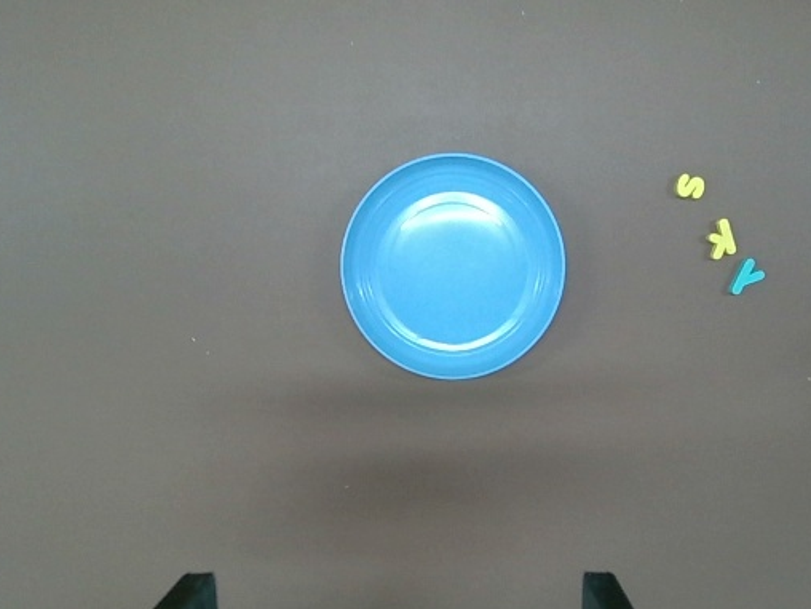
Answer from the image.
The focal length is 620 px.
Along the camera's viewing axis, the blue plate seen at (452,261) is 56 cm out.
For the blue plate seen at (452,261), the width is 20 cm.
